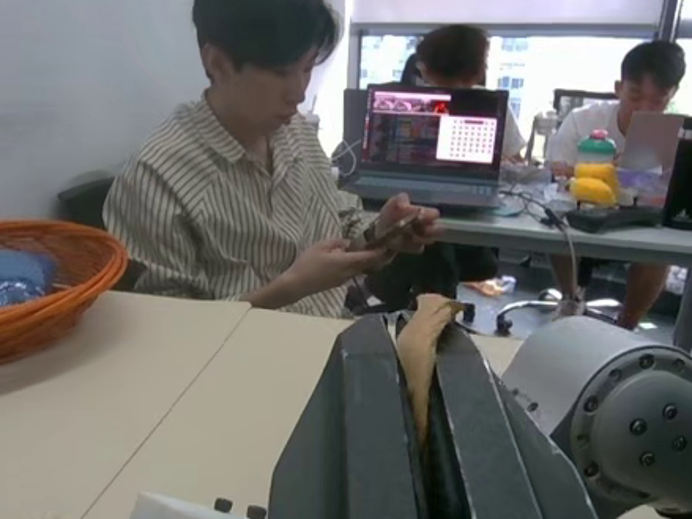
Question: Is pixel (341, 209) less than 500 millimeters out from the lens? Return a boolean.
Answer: false

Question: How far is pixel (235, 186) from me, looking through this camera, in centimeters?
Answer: 94.2 centimeters

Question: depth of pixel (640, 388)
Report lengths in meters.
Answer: 0.208 meters

